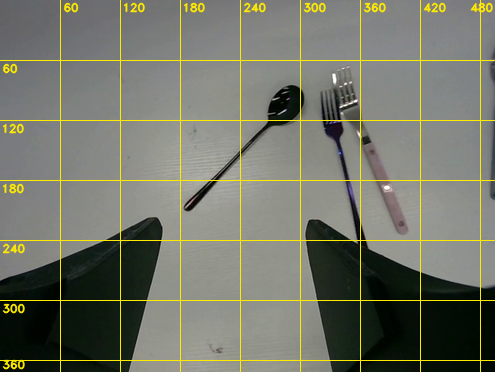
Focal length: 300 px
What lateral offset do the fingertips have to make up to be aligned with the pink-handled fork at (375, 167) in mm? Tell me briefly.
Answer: That's 163 millimetres right.
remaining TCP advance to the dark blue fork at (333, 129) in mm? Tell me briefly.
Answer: 220 millimetres along the approach axis.
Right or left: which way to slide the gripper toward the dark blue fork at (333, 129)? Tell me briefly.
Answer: My answer: right.
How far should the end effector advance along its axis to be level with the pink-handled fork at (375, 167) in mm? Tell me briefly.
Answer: 173 millimetres more.
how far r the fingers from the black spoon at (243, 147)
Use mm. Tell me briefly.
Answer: 248 millimetres from the fingertips.
